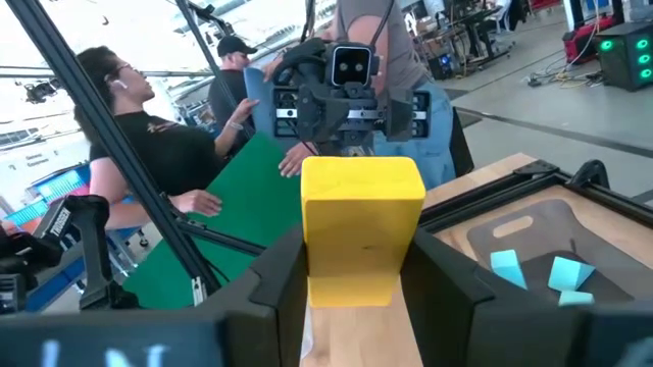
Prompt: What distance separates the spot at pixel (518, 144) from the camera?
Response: 2704 mm

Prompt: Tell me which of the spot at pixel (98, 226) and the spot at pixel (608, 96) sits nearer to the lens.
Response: the spot at pixel (98, 226)

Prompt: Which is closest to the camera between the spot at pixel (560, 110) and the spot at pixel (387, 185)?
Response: the spot at pixel (387, 185)

